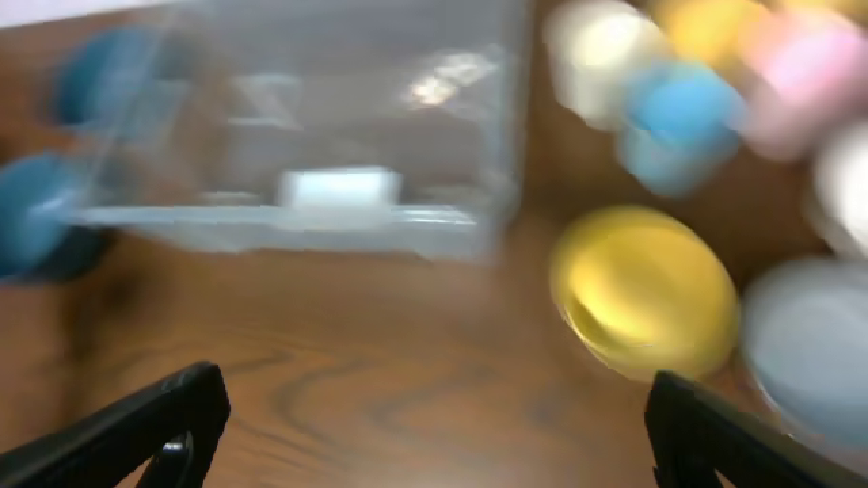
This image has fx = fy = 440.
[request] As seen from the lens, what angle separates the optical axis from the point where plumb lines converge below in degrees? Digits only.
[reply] 25
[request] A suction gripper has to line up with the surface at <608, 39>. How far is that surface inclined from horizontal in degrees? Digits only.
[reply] 3
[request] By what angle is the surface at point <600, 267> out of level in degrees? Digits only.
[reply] 25
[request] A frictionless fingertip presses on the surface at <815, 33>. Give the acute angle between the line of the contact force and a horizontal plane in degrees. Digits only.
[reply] 49
